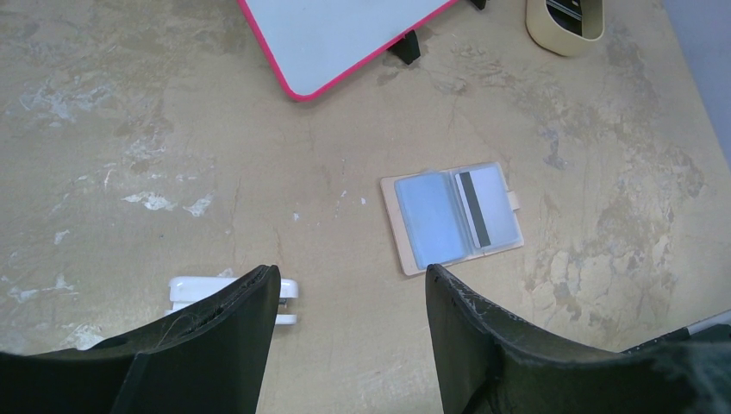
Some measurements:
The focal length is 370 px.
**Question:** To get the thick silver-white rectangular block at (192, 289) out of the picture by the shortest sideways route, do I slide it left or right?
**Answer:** left

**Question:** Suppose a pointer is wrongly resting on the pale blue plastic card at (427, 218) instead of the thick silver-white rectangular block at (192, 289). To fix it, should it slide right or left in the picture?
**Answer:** left

